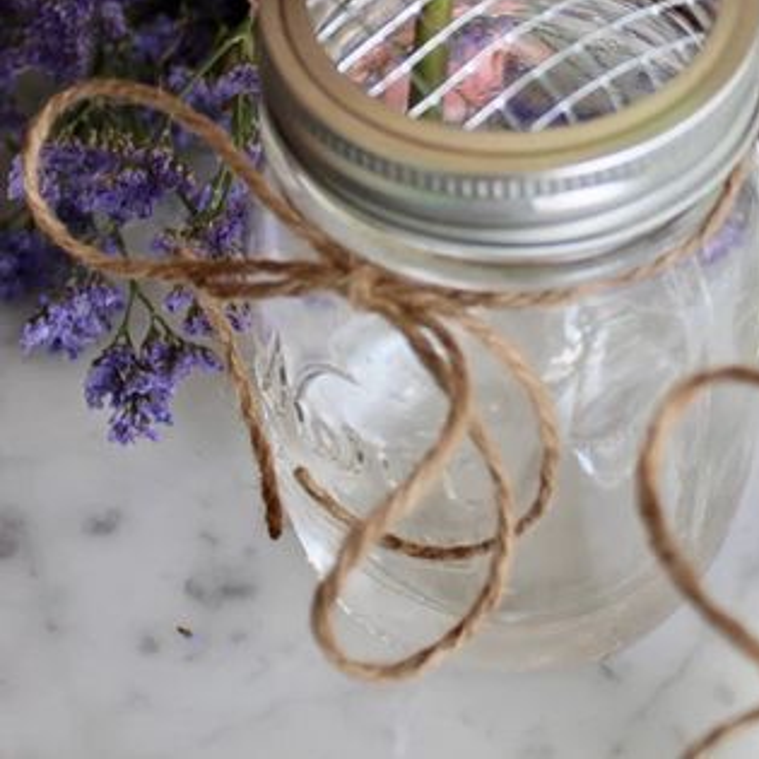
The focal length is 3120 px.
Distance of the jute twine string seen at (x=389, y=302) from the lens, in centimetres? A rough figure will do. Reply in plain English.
The jute twine string seen at (x=389, y=302) appears at a camera distance of 41 cm.

